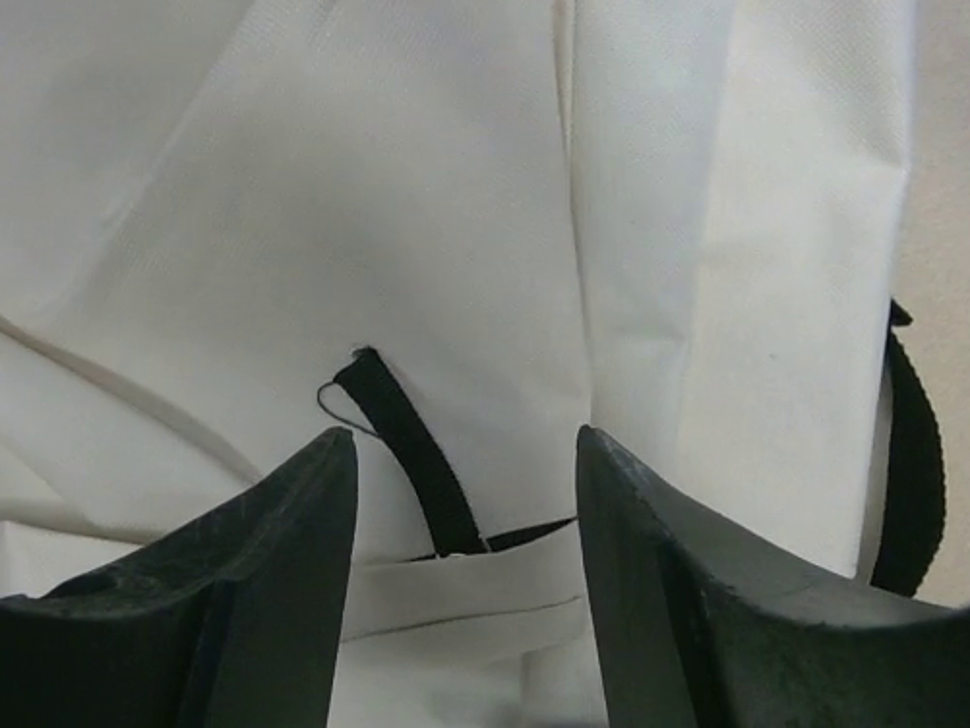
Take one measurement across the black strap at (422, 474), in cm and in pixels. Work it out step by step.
True size ≈ 5.3 cm
Opposite edges: (354, 359), (469, 552)
Apparent size = √((469 - 354)² + (552 - 359)²) = 225 px
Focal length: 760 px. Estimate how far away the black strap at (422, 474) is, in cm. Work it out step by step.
Distance from the camera = focal length × true size / apparent size = 760 × 5.3 / 225 = 17.9 cm
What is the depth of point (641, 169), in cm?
17.2
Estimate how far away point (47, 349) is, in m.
0.17
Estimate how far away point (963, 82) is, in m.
0.21
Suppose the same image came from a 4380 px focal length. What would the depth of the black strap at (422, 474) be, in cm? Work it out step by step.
Distance from the camera = focal length × true size / apparent size = 4380 × 5.3 / 225 = 103.2 cm
